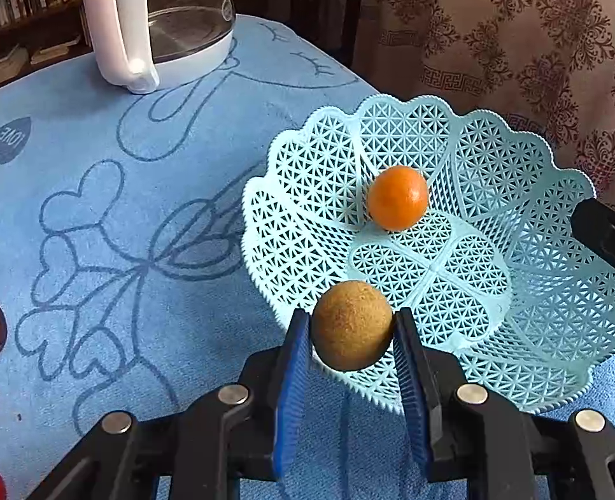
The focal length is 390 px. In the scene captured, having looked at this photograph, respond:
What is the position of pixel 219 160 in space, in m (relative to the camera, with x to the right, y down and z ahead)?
(-0.066, -0.064, 0.278)

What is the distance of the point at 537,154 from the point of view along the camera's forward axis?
22.8 cm

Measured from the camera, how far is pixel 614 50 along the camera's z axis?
0.381m

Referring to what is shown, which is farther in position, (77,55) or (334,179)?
(77,55)

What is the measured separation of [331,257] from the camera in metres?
0.227

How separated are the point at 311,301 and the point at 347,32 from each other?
3.555 feet

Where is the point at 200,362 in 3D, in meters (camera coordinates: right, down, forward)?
(-0.056, 0.058, 0.192)

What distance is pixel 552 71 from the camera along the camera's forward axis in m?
0.592

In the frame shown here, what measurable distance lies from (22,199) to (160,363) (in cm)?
19.2

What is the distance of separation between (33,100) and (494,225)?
1.571 feet

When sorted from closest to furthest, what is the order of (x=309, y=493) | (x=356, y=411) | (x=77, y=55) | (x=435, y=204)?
(x=309, y=493)
(x=356, y=411)
(x=435, y=204)
(x=77, y=55)

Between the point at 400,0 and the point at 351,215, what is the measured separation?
0.937 m

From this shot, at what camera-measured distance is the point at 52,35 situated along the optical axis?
1359 mm

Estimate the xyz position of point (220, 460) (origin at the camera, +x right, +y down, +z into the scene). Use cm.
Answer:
(-1.6, 3.7, 6.0)

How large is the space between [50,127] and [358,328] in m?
0.360

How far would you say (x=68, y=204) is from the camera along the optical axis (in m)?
0.251

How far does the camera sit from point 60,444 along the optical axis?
0.157 metres

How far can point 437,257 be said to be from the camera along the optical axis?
23.0 centimetres

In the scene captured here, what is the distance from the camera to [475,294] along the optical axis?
0.215m

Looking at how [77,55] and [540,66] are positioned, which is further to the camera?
[77,55]

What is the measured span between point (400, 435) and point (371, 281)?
89mm

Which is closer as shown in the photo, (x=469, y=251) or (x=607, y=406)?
(x=607, y=406)

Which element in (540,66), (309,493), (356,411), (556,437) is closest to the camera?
(556,437)
